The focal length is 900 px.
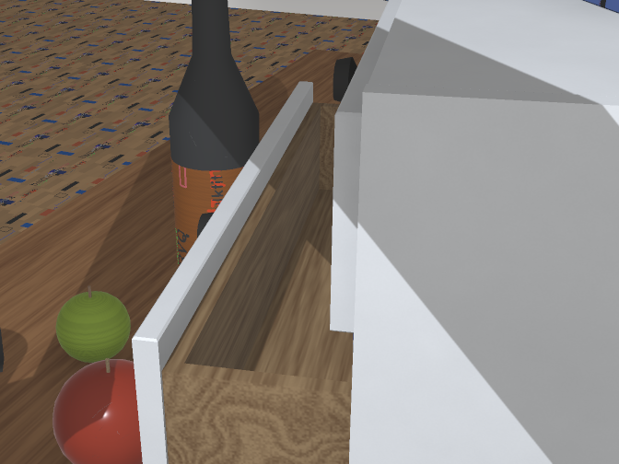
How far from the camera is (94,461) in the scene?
0.584 metres

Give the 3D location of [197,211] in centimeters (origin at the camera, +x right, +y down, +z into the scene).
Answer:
(-9.4, -1.7, 75.0)

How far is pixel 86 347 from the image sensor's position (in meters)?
0.715

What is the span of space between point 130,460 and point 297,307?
0.151 meters

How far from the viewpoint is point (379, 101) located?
0.307 m

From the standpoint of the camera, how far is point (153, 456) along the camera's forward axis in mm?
414

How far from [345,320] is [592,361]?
95 millimetres

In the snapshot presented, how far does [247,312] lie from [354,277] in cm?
18.0

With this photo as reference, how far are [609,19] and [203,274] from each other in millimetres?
226

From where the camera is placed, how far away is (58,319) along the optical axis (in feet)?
2.386

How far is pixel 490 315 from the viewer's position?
0.335 metres

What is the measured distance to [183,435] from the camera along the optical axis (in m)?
0.408

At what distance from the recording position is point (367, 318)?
34.5 cm

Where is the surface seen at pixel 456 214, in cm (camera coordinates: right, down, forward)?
(5.2, -0.6, 32.0)

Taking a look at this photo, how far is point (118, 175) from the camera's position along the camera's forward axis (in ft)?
3.674

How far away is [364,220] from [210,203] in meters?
0.430

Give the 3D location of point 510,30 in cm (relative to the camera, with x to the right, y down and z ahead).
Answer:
(8.7, -8.7, 39.2)
